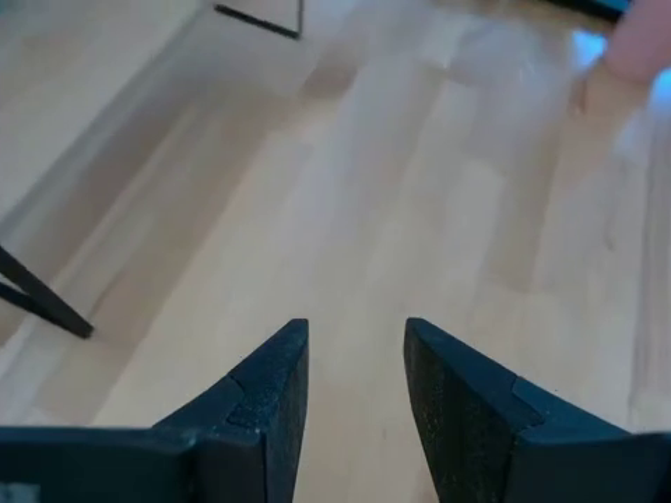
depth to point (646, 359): 0.398 metres
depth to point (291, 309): 0.382 metres
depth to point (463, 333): 0.390 metres
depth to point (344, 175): 0.452 metres
